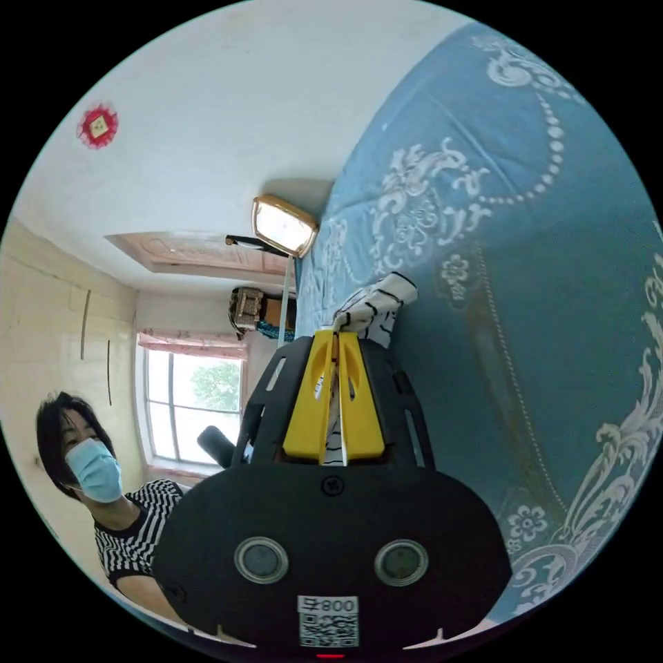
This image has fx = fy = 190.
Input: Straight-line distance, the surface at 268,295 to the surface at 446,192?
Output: Estimated: 325.4 cm.
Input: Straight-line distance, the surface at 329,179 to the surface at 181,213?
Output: Estimated: 110.5 cm.
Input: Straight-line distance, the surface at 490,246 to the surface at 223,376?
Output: Estimated: 452.2 cm.
